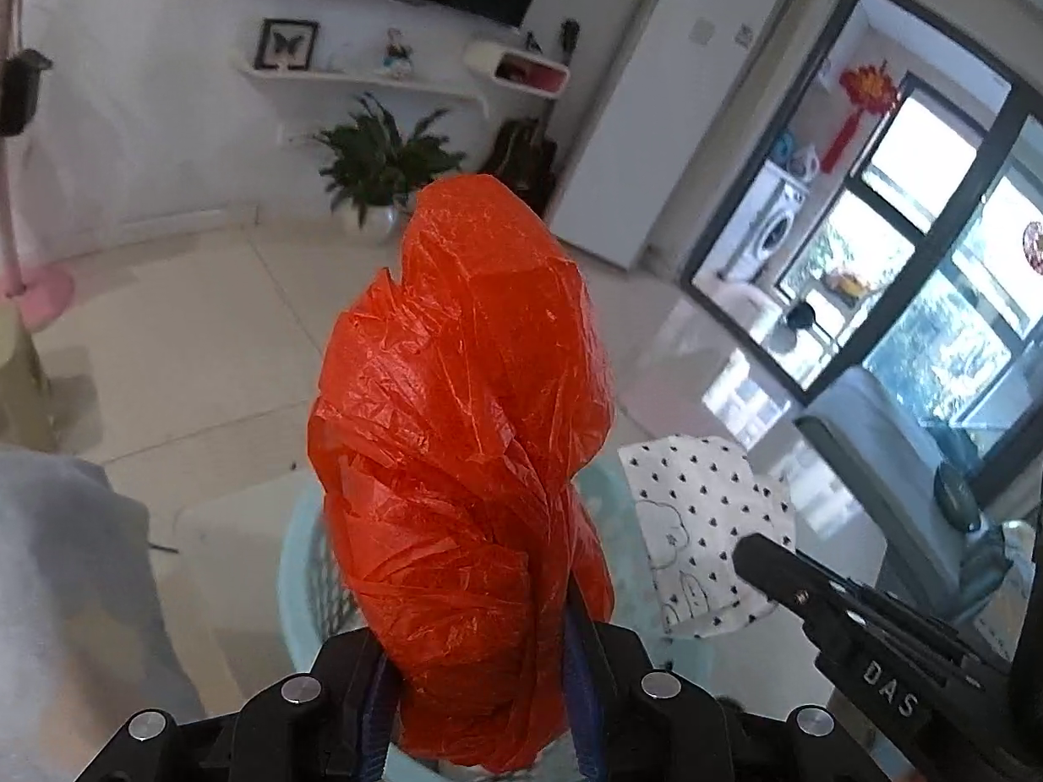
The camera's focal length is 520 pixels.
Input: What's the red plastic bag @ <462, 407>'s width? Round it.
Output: 2 in
